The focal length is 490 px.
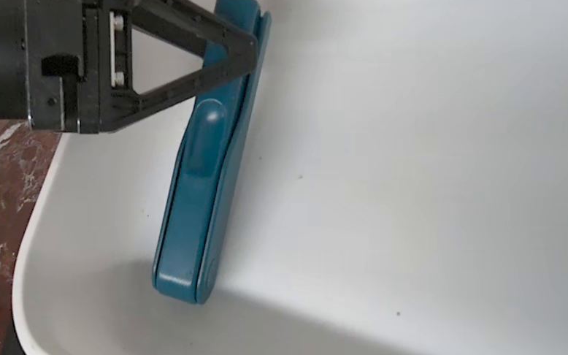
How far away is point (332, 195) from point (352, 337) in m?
0.064

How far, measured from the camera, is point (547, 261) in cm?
20.6

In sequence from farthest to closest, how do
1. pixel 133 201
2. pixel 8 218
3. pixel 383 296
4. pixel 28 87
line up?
1. pixel 8 218
2. pixel 133 201
3. pixel 383 296
4. pixel 28 87

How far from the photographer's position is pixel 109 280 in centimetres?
26.1

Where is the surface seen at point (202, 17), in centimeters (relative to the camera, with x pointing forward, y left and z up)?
(21.6, 3.7, 6.5)

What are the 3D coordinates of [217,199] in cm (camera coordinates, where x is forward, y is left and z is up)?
(24.8, 3.5, -1.1)

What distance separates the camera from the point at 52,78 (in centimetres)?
17.1

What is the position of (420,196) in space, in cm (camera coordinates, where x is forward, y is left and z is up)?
(23.4, -5.7, -0.8)

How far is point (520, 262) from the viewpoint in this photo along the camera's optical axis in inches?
8.24

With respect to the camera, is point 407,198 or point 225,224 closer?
point 407,198

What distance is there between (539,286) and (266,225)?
119 mm

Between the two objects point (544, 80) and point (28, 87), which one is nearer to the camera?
point (28, 87)

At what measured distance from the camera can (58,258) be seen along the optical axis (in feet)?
0.786

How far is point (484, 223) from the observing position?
21.9 centimetres

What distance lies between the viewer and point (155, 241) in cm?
28.6

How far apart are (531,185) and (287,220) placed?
0.342ft

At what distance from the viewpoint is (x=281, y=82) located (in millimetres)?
292

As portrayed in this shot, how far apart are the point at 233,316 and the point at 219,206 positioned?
0.053 metres

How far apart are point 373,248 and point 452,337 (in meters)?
0.046

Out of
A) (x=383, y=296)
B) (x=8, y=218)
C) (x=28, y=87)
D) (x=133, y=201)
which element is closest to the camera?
(x=28, y=87)

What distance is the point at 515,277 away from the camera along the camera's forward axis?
20.8cm

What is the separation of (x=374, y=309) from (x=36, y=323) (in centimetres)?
15.8

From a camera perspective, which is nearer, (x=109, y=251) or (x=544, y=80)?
(x=544, y=80)
